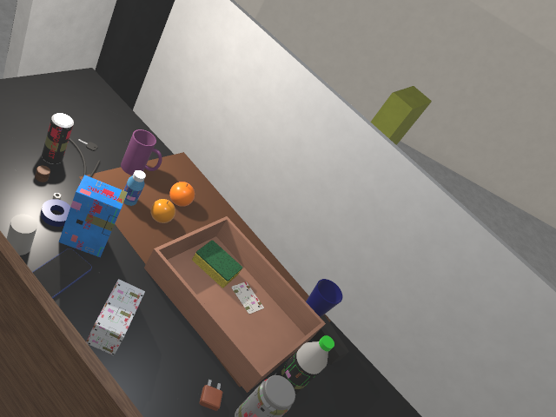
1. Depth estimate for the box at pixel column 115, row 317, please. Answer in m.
1.10 m
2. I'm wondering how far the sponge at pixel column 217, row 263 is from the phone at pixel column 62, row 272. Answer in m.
0.38 m
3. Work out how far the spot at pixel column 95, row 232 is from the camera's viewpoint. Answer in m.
1.22 m
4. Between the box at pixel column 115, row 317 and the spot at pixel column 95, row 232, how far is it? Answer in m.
0.22 m
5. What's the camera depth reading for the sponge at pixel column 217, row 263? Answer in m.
1.38 m
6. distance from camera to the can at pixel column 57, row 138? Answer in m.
1.34 m
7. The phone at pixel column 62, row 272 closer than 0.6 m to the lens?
no
